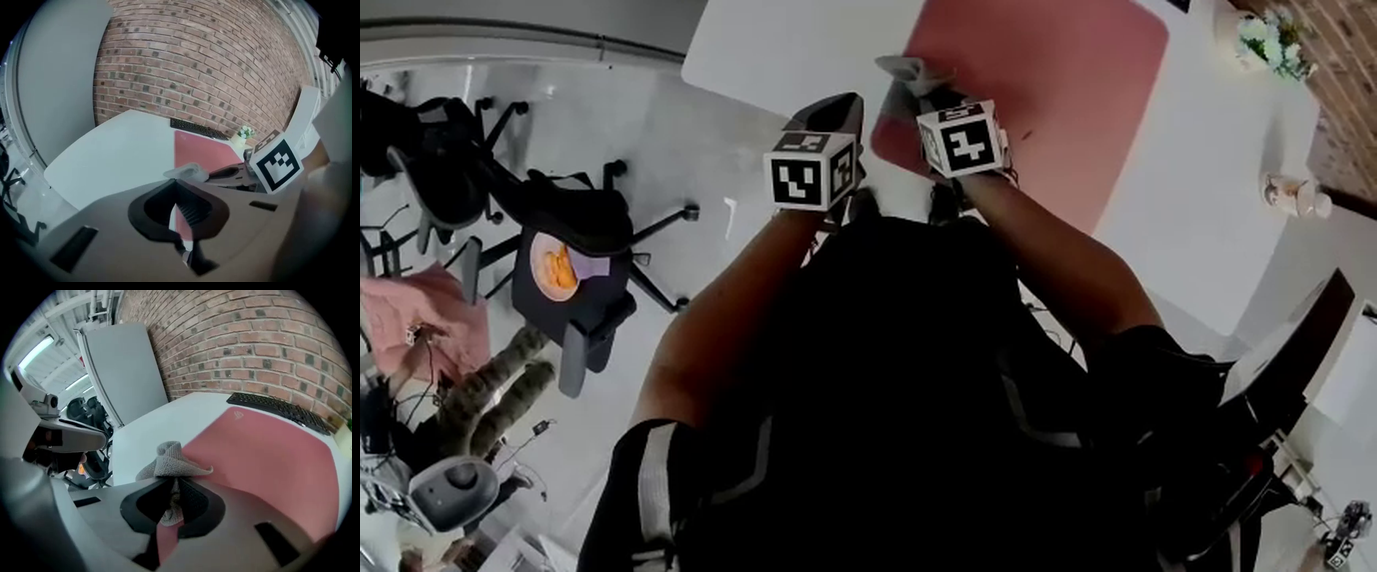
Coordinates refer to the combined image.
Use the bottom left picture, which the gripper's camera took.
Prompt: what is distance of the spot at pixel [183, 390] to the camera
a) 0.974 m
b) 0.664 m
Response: b

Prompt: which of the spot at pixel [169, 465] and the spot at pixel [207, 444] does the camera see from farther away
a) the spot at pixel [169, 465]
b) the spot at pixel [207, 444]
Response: b

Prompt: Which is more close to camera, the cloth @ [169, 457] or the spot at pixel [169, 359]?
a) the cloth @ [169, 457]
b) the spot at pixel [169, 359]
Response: a

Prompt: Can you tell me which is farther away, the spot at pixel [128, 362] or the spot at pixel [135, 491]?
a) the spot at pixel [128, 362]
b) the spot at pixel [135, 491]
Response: a

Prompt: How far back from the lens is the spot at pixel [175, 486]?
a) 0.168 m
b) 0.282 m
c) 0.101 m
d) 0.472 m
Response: c

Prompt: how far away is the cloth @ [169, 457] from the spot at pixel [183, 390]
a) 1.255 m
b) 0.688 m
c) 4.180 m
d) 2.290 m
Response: b

